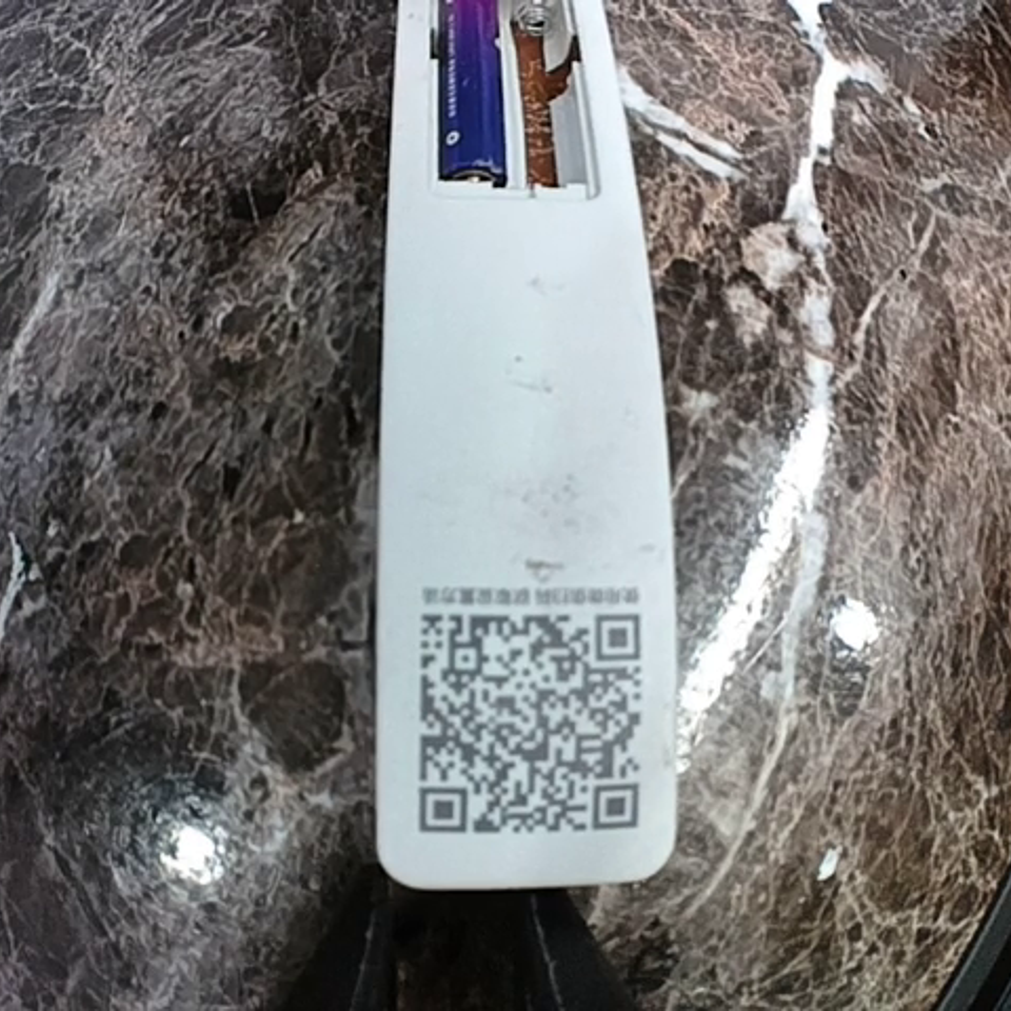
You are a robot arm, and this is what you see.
### Tell me whether the QR label needs to go down or up in the image to reach the purple-toned battery.
(a) up (b) down
a

### Is the QR label narrow enough to fit between gripper fingers that open to 5.3 centimeters?
(a) Yes (b) No
a

